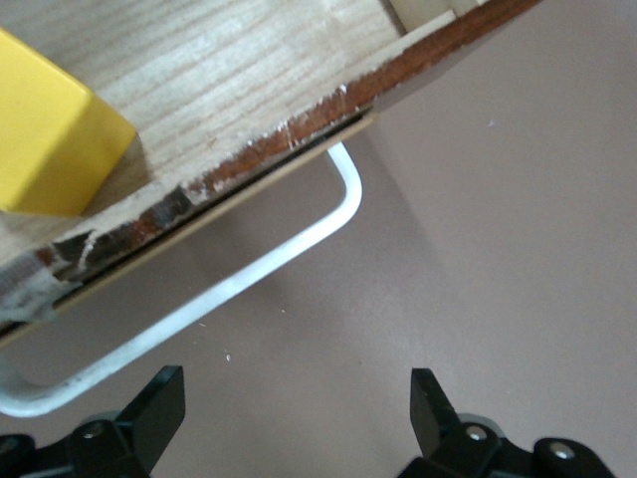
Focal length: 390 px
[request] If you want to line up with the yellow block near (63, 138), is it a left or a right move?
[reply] left
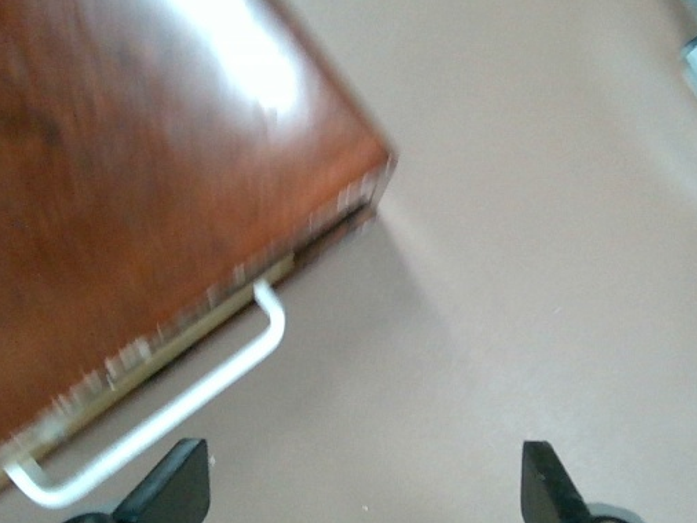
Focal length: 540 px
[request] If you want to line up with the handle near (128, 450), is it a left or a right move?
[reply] left
